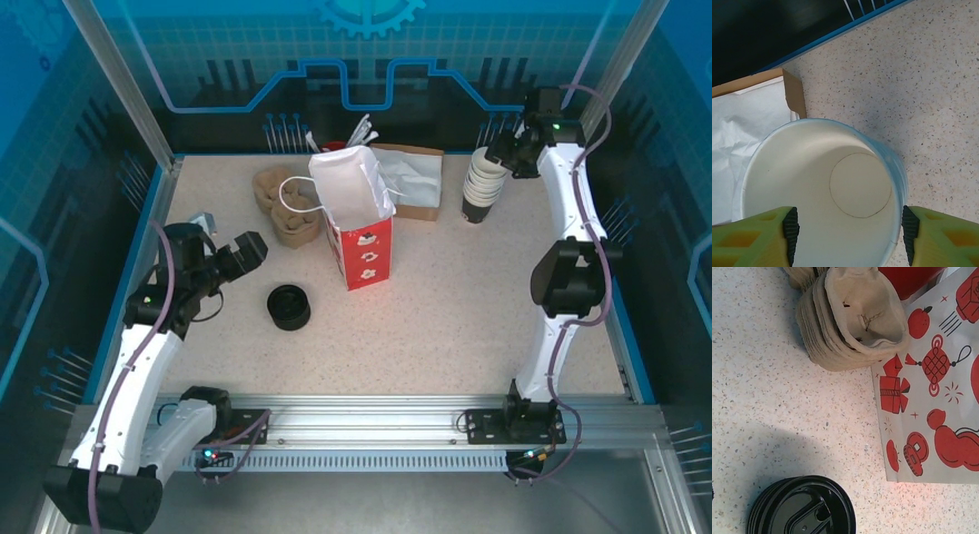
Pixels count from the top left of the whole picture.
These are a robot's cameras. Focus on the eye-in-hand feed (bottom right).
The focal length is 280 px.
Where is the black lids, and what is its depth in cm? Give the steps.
Position in the image: (802, 519)
Edge pixels: (749, 513), (854, 513)
Apparent span = 854 - 749 = 105 px
True span ≈ 9.6 cm
Depth = focal length * true span / apparent span = 280 * 9.6 / 105 = 25.6 cm
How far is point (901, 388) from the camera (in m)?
0.345
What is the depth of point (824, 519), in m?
0.257
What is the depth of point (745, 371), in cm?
31.7
